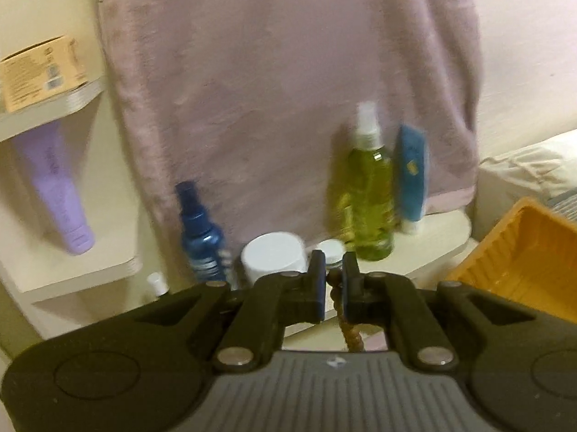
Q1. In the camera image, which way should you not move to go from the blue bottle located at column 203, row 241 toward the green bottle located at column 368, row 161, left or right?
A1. Left

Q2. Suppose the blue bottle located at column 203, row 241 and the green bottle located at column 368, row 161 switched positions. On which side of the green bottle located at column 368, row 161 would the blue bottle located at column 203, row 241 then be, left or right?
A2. Right

